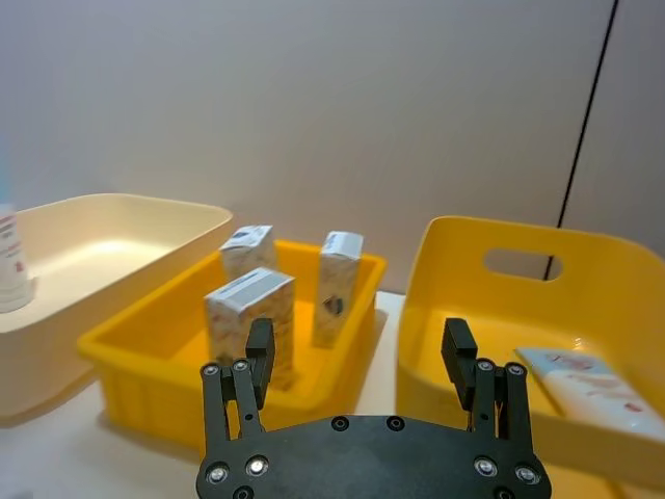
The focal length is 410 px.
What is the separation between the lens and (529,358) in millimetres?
397

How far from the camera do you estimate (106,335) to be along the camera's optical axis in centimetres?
29.2

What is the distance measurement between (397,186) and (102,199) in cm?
43.1

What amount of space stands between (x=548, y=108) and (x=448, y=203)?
13.6 centimetres

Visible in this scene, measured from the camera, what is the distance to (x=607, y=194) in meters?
0.415

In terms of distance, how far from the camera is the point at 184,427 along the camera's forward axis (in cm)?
27.5

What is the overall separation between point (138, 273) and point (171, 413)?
0.148 meters

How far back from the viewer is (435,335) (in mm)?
443

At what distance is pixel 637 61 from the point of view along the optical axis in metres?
0.371

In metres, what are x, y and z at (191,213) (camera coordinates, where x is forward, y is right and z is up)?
(0.568, -0.199, 0.050)

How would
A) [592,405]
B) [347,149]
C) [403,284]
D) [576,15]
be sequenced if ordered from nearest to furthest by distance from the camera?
[592,405]
[576,15]
[347,149]
[403,284]

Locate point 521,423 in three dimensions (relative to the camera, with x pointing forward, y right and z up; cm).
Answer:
(12.6, 5.8, -5.4)

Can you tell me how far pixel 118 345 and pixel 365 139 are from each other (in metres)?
0.326

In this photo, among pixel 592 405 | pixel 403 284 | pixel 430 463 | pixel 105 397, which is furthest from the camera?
pixel 403 284

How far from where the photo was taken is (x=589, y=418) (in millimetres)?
305

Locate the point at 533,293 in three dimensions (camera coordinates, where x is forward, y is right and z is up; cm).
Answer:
(44.3, 21.7, -4.8)

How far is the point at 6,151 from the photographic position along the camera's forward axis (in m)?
0.656

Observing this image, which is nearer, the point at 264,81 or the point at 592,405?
the point at 592,405

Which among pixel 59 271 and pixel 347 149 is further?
pixel 59 271

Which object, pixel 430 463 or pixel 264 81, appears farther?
pixel 264 81

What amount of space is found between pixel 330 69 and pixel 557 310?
1.192ft

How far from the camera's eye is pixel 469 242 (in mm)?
443

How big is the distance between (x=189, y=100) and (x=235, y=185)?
0.121m
